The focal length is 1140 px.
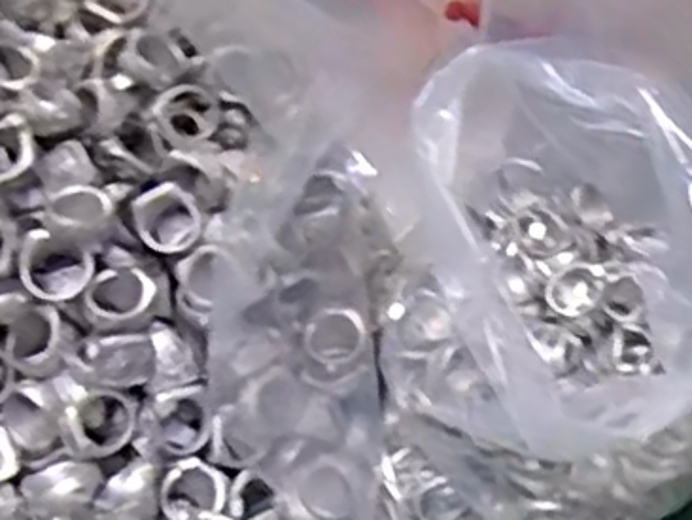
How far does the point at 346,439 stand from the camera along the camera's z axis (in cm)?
47.0

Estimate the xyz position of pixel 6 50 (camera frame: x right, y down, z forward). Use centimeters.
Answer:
(-13.6, -8.4, 45.8)

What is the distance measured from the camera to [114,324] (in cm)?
43.2

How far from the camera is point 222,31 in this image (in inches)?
19.50

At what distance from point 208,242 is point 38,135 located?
3.21 inches

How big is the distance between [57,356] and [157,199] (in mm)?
72

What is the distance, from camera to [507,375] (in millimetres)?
383

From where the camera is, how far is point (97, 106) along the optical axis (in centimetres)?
44.9

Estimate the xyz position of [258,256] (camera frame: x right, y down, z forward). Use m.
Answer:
(-0.035, -0.002, 0.456)

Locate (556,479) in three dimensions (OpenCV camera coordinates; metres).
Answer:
(0.073, 0.076, 0.395)

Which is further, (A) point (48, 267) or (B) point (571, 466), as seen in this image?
(A) point (48, 267)

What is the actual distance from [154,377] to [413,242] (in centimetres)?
11.1

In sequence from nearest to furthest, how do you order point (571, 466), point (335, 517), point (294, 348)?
point (571, 466) < point (335, 517) < point (294, 348)

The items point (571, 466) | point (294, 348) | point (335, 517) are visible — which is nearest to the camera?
point (571, 466)

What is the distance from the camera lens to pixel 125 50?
0.475 metres

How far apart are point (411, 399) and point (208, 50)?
0.189 meters

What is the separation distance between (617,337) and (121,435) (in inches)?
7.52

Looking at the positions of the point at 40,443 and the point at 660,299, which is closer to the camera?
the point at 660,299

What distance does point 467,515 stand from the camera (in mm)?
431

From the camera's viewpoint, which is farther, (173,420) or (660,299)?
(173,420)

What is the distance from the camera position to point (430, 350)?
1.349 ft

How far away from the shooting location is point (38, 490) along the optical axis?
1.376 ft

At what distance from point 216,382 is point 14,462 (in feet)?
0.260
